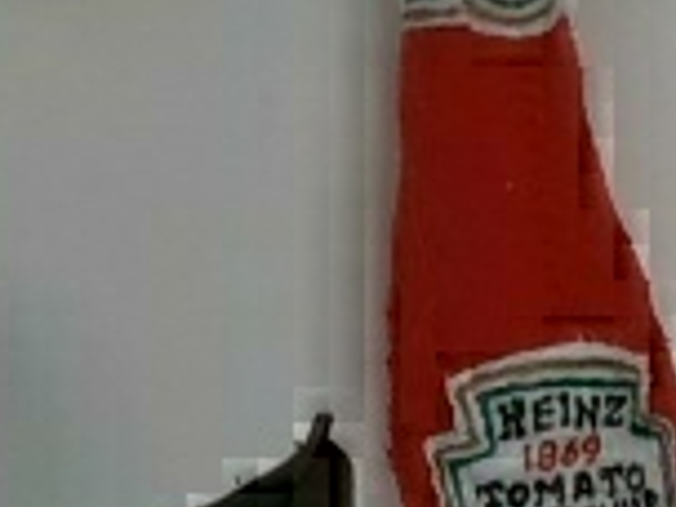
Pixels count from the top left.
1. Next, the distance between point column 73, row 291 and point column 273, row 233. Report lengths in centimeters. No need to be exact.
~5 cm.
2. How far does the camera sit from point column 184, row 206? Report lengths in centimeters. No need to be exact.
~33 cm.
3. Estimate the distance from the camera to point column 340, row 140. Report lengths in centimeters. No need to be exact.
~32 cm.
4. What is the distance between point column 184, row 206 and point column 389, row 37, measured point to point? Report lengths in centimeters. No need to be exact.
~6 cm.
5. distance from camera to point column 286, row 251? Report lengths in centimeters. No need to be exact.
~32 cm.
6. Estimate depth: point column 353, row 15. Report lengths in centimeters. No need to be exact.
~32 cm.
7. please estimate depth for point column 273, row 233
Report lengths in centimeters. No need to be exact.
~32 cm.
